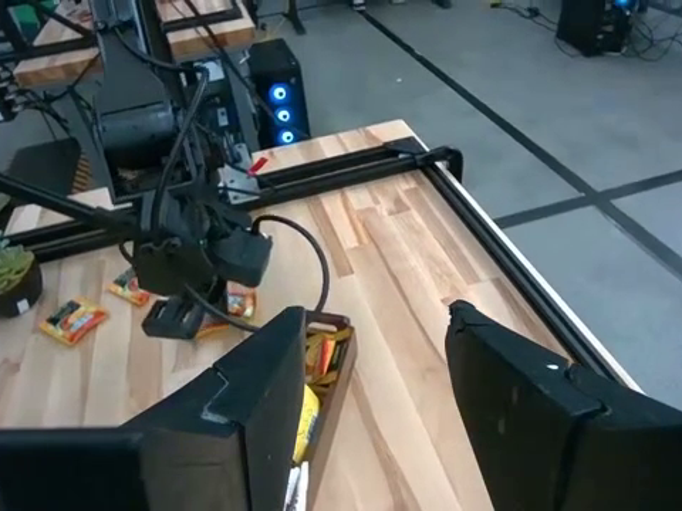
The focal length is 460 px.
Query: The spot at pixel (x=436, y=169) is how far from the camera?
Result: about 79.0 cm
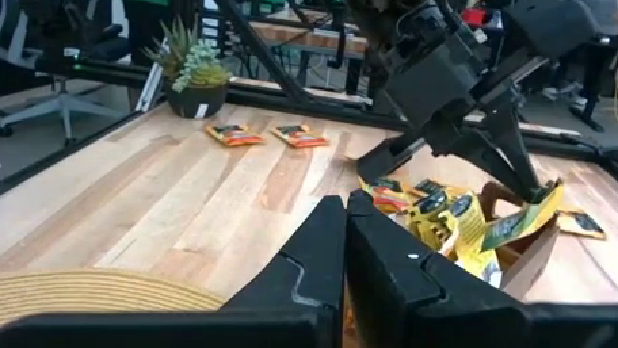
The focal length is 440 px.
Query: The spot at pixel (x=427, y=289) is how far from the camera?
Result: about 6.5 cm
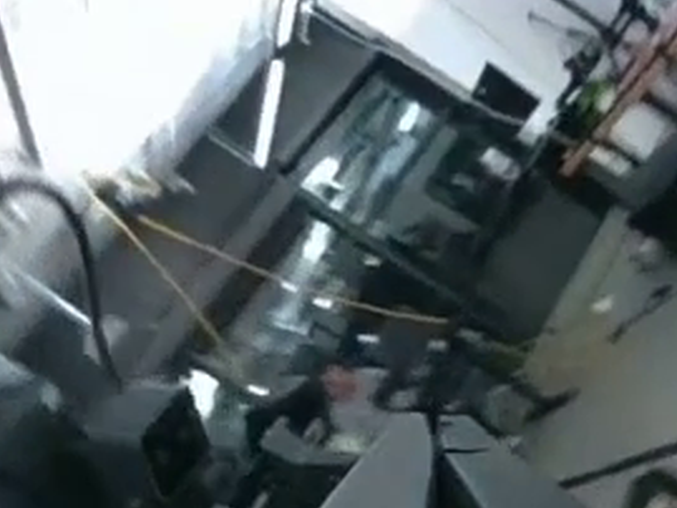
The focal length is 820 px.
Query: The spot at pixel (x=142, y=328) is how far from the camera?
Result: about 488.8 cm
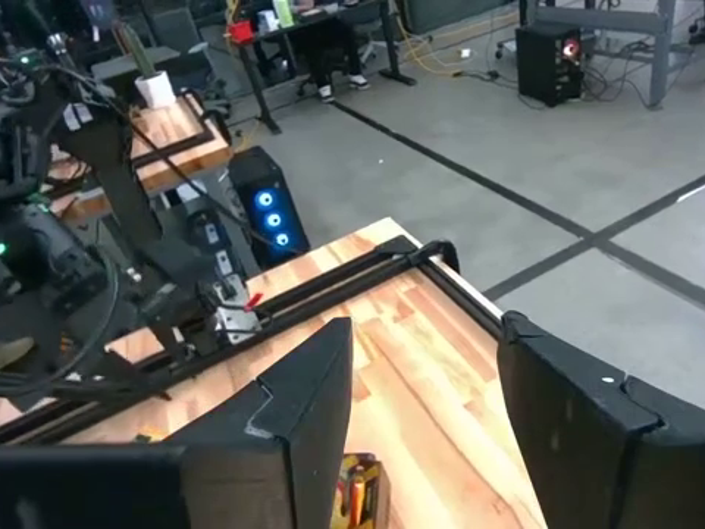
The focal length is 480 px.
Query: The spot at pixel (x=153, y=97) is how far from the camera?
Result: about 234.2 cm
